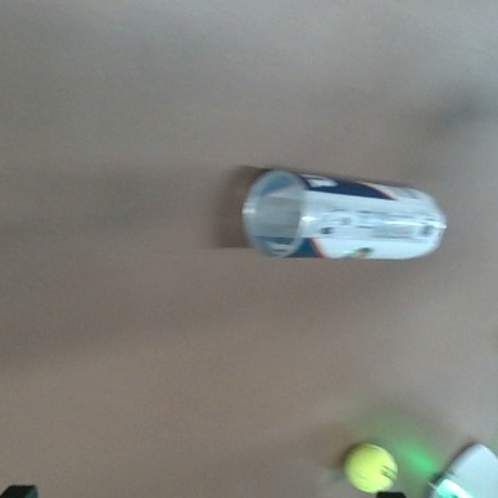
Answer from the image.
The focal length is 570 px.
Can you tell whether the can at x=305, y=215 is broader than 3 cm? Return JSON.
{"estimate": true}
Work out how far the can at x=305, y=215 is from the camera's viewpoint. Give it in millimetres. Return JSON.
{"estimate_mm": 472}
